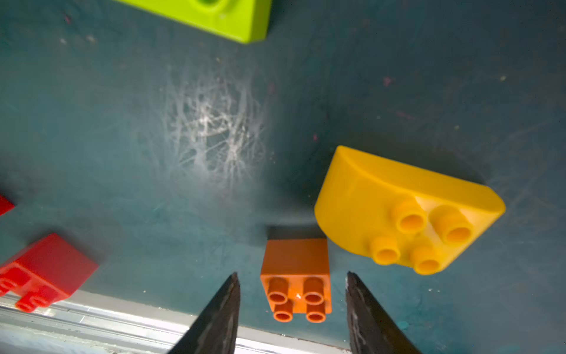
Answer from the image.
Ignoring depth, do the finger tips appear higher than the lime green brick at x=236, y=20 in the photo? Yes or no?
No.
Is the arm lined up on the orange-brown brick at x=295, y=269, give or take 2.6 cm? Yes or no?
Yes.
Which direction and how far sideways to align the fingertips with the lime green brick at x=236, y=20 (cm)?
Left by 1.2 cm.
